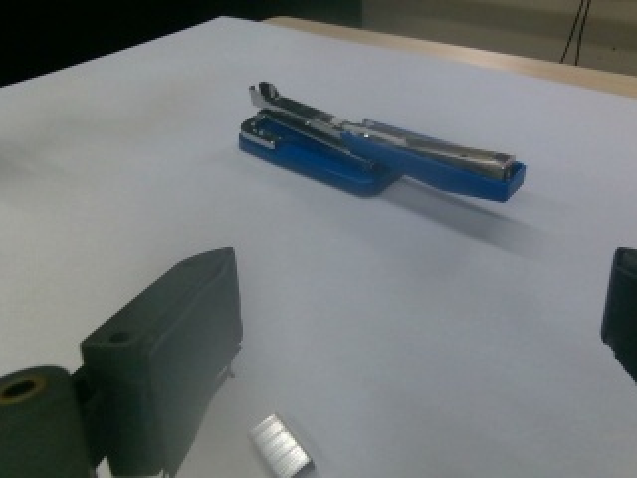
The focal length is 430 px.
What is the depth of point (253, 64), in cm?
46.7
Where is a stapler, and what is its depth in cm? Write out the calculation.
Location: (357, 156)
Edge pixels: (368, 196), (389, 125)
Size in pixels = √((389 - 368)² + (196 - 125)²) = 74 px
True size ≈ 4.6 cm
Depth = focal length · true size / size in pixels = 430 · 4.6 / 74 = 26.7 cm
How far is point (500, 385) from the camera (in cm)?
17.2
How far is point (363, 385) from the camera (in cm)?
17.6
